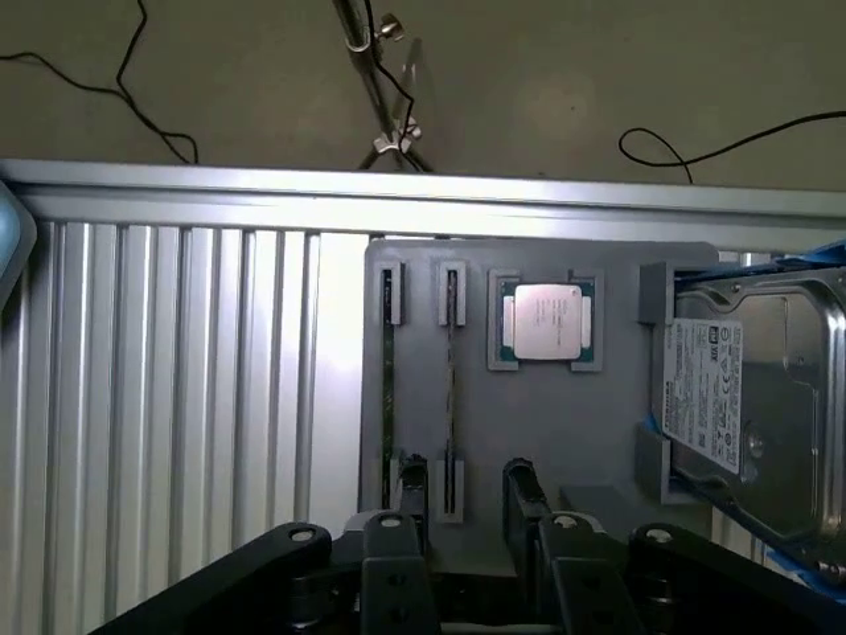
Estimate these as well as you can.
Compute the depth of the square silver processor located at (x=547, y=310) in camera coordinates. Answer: Maybe 28.8 cm.
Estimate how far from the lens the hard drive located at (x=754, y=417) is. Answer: Roughly 19.5 cm.
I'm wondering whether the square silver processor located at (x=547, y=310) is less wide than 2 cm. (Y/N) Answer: N
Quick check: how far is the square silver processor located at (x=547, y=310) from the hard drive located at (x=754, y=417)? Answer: They're about 11.7 cm apart.
